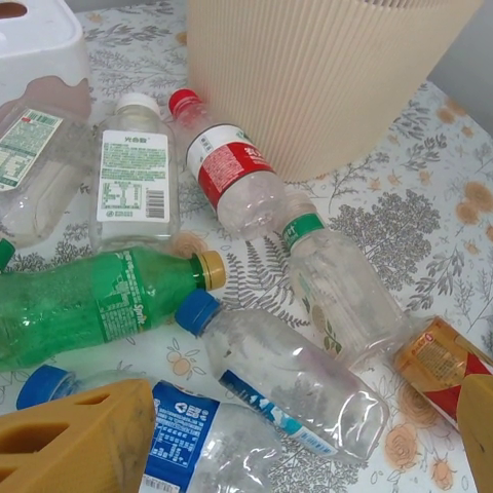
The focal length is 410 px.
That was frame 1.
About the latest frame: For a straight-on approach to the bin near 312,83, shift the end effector 0.7 centimeters right and 5.2 centimeters up.
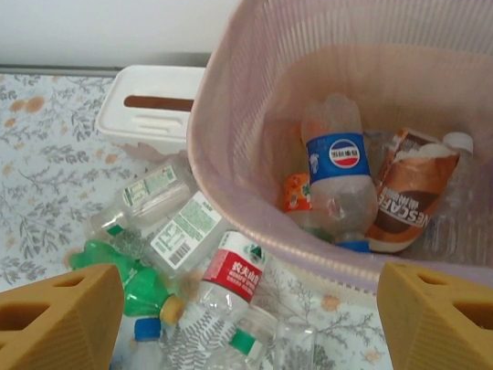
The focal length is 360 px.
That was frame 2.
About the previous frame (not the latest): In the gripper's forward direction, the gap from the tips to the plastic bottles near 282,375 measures 13.5 centimeters.
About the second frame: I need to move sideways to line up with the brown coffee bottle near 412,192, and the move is 13.7 centimeters right.
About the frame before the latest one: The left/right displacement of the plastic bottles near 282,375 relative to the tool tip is 1.4 centimeters left.
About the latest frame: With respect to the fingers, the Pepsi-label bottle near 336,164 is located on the right.
